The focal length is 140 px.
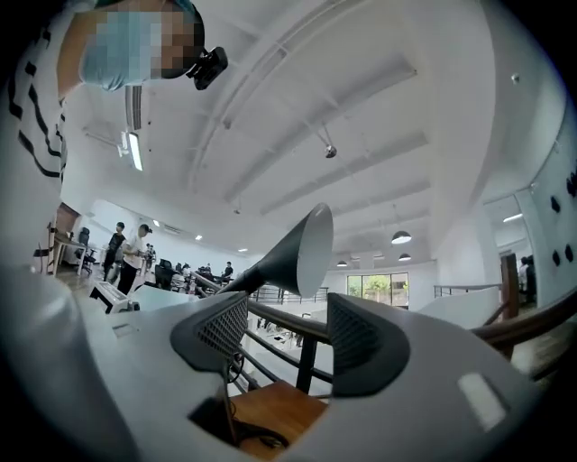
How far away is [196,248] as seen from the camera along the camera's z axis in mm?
4962

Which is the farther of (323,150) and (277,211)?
(277,211)

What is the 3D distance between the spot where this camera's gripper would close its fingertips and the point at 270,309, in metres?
0.799

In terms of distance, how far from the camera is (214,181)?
369.9 cm

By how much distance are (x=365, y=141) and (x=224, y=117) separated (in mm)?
2675

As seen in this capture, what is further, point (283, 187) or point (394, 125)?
point (283, 187)

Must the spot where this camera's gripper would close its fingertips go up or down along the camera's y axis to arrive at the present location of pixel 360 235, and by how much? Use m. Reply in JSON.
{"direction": "down", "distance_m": 0.331}

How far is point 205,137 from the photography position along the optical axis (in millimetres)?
2197

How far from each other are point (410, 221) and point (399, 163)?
2471 mm

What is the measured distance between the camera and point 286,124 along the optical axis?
2146 millimetres

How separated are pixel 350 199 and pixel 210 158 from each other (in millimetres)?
4060

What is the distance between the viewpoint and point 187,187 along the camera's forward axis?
3901 mm

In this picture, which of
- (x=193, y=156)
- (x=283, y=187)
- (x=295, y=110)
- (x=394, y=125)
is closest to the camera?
(x=295, y=110)

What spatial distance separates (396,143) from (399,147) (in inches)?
5.95

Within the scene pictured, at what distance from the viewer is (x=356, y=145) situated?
2.360m

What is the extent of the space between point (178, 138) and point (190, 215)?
2.546 meters

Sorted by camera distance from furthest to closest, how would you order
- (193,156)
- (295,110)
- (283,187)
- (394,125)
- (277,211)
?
(277,211) → (283,187) → (193,156) → (394,125) → (295,110)

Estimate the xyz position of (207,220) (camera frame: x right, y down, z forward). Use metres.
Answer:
(-2.727, -0.227, 4.410)

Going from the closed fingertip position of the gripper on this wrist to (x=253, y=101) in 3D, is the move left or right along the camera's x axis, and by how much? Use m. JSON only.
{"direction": "left", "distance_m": 0.510}

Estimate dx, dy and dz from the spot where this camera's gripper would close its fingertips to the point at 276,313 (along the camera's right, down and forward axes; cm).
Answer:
(-4.6, 44.3, 59.8)

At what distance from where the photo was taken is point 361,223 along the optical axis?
15.562ft

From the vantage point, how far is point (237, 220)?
4.996m

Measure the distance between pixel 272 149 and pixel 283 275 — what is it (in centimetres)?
306.3

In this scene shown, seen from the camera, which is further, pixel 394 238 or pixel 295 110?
pixel 394 238

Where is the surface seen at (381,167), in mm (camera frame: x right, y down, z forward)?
(2244, -1393, 2643)

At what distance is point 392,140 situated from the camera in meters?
2.038

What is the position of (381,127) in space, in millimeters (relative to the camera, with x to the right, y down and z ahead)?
(1775, -1834, 1867)
